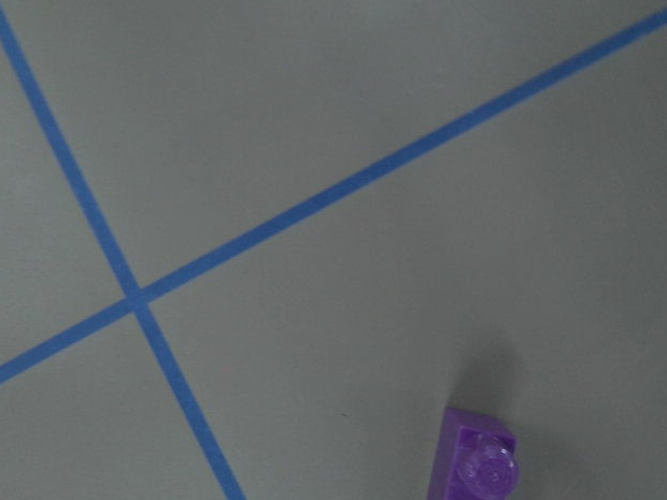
- What is the distance between the camera and the spot at pixel 458,438?
- approximately 25.8 centimetres
- What's the length of the vector from the spot at pixel 511,339 to the spot at pixel 367,22?
- approximately 21.3 centimetres
- In this picture, how far from the camera is the spot at pixel 367,22?
- approximately 31.3 centimetres
- In this picture, how far from the camera is the spot at pixel 257,144?
- approximately 31.0 centimetres
